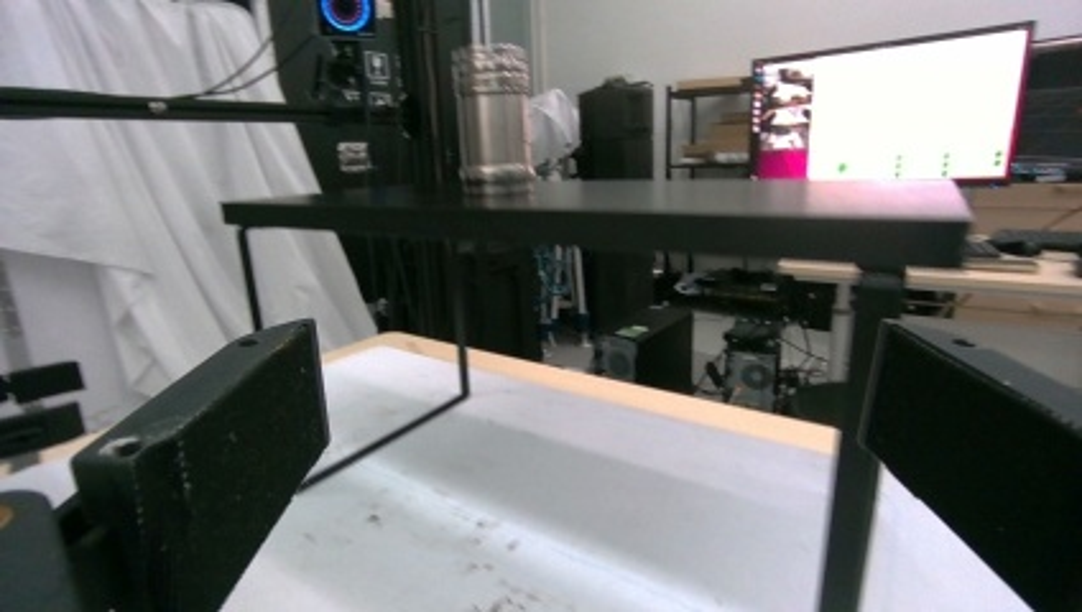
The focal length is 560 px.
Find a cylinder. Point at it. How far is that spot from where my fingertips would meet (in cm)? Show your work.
Where the fingertips would meet: at (584, 336), depth ≈ 11.2 cm
Cylinder: at (491, 65), depth ≈ 29.5 cm
Forward = object depth - fingertip depth = 29.5 - 11.2 = 18.3 cm
Right of the fingertips ≈ -3.5 cm
Down from the fingertips ≈ -13.4 cm
Distance = sqrt(forward^2 + right^2 + down^2) = sqrt(18.3^2 + (-3.5)^2 + (-13.4)^2) = 22.9 cm
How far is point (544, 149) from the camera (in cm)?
289.2
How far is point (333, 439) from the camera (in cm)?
49.2
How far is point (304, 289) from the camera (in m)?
1.920
